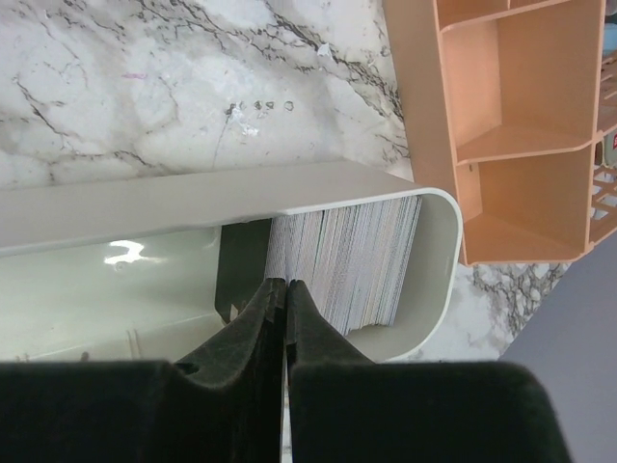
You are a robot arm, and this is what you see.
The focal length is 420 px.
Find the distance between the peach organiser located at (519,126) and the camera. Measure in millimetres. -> 276
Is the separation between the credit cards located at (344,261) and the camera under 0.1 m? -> No.
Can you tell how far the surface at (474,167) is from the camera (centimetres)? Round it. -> 33
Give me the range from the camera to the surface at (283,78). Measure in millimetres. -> 234
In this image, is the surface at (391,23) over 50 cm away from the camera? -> No.
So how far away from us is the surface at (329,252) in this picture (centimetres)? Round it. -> 21
